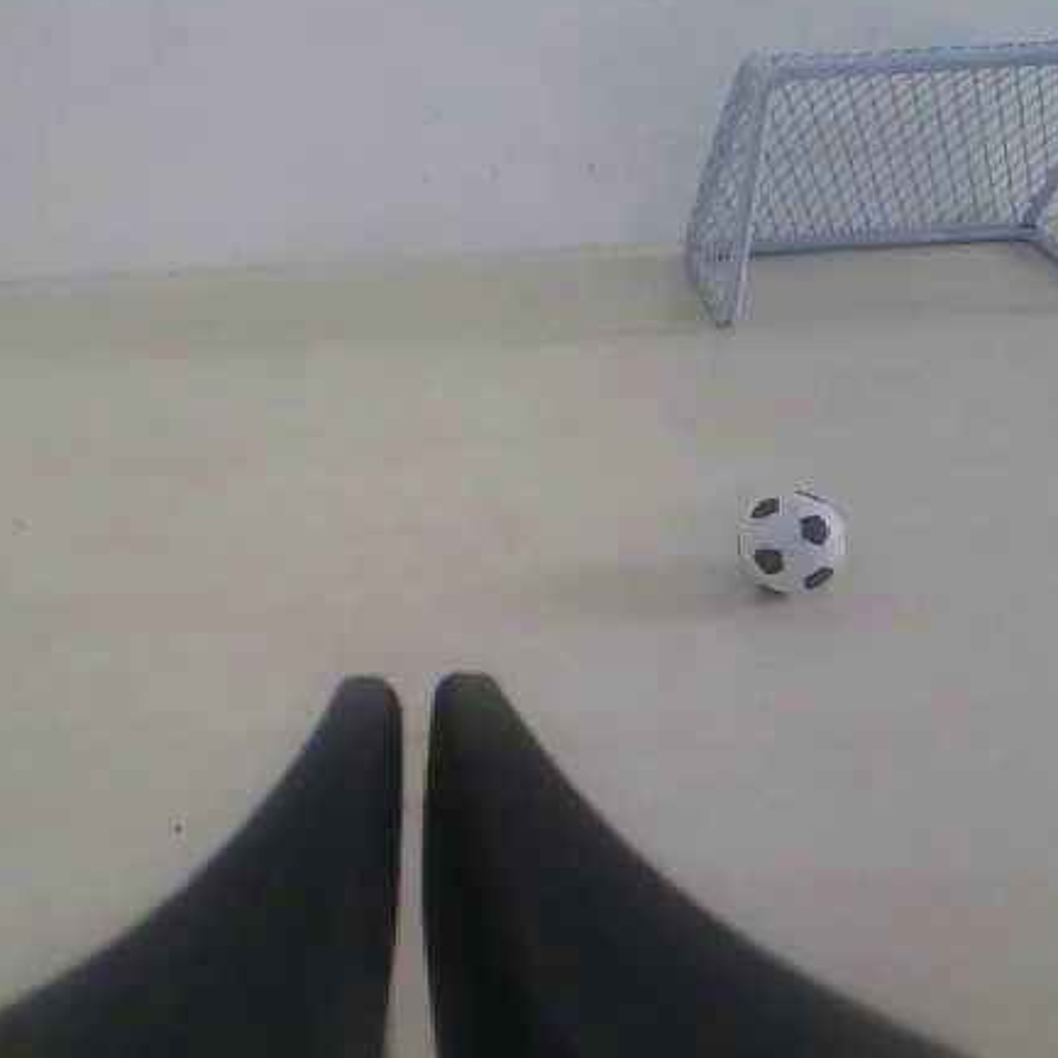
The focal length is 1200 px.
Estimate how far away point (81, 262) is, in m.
0.68
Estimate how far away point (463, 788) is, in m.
0.09
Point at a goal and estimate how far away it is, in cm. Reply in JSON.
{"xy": [944, 167], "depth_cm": 65.4}
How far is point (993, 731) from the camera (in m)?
0.36
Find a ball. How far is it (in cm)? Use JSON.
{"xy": [788, 538], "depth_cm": 39.9}
